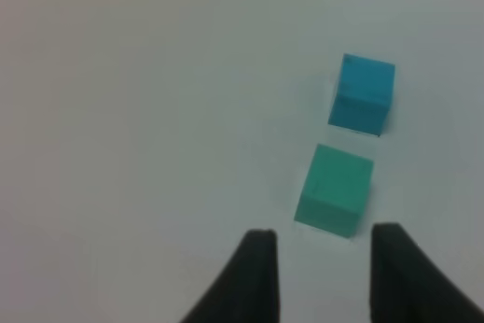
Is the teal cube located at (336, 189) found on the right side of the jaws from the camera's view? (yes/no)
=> yes
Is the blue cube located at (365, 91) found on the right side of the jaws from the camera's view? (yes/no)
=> yes
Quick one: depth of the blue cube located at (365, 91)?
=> about 40.7 cm
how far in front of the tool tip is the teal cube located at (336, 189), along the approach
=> about 21.3 cm
